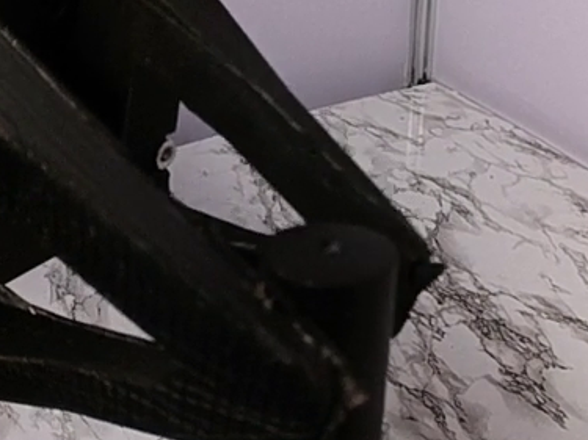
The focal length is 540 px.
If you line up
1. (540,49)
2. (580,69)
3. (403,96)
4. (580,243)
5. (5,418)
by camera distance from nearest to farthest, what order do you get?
(5,418) < (580,243) < (580,69) < (540,49) < (403,96)

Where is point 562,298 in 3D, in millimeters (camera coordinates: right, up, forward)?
(239, -69, 441)

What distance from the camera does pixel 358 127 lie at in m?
0.719

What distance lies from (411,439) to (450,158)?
394mm

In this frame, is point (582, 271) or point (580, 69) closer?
point (582, 271)

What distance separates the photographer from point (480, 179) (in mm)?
605

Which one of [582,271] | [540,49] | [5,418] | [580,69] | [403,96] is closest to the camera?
[5,418]

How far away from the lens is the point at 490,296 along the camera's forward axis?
1.474 feet

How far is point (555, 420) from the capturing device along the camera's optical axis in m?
0.341

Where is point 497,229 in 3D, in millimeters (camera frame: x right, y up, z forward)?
(207, -9, 525)

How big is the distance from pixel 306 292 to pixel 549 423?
36.6cm

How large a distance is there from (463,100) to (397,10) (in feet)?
0.638

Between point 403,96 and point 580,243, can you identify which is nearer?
point 580,243

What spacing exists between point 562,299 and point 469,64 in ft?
1.590

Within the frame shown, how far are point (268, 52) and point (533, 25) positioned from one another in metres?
0.383

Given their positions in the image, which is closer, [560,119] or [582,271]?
[582,271]

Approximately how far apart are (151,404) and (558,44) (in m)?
0.730

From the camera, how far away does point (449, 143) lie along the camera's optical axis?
67.8 centimetres

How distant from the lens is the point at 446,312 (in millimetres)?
437

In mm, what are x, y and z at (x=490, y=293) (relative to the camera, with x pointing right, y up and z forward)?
(172, -64, 452)

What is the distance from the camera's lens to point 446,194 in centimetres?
58.2

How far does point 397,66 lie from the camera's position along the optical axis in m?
0.901

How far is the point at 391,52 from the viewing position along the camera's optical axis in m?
0.878
